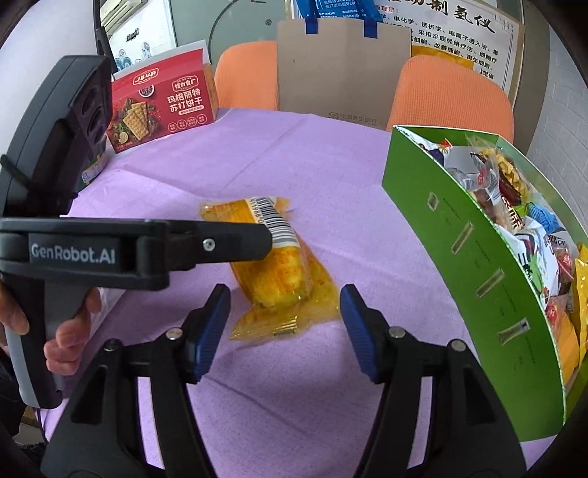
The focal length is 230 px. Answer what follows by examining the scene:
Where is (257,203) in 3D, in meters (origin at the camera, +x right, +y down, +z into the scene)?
(-0.018, -0.019, 0.149)

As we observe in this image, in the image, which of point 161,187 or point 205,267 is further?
point 161,187

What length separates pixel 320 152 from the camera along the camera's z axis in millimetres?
263

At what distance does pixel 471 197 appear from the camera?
0.101 meters

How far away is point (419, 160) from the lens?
5.68 inches

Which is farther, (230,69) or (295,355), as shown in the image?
(230,69)

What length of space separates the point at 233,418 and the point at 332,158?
267 mm

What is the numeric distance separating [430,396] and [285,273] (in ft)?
0.404

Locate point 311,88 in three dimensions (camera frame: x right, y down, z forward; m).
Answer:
(0.089, -0.455, 0.613)

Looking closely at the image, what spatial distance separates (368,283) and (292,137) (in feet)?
0.745

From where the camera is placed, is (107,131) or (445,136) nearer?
(445,136)

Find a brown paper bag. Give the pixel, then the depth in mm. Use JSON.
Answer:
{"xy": [344, 63], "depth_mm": 513}

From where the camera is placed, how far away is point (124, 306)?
14.5 centimetres

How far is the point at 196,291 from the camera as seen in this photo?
0.504 feet

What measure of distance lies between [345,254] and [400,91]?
506 mm

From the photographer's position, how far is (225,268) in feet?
0.538

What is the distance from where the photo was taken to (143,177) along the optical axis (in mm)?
267

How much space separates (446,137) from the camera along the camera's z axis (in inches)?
7.11
